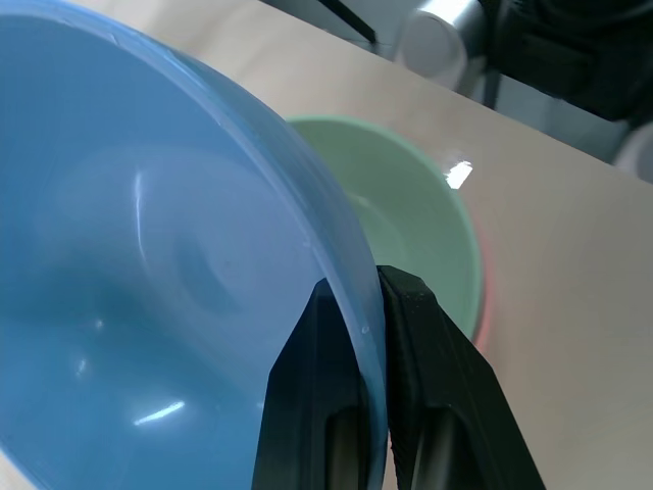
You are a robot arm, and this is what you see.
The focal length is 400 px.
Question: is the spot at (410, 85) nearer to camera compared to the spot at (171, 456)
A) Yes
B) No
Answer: B) No

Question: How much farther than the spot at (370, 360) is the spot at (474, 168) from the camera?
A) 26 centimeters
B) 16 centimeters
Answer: B) 16 centimeters

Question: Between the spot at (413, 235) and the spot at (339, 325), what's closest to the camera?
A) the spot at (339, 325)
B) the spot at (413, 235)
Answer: A) the spot at (339, 325)

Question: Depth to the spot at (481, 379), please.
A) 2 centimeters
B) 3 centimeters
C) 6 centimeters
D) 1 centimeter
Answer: C) 6 centimeters

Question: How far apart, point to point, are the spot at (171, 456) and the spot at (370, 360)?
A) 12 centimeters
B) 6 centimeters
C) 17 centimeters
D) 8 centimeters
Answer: A) 12 centimeters

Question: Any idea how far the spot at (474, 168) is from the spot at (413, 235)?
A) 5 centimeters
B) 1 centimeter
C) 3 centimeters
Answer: A) 5 centimeters

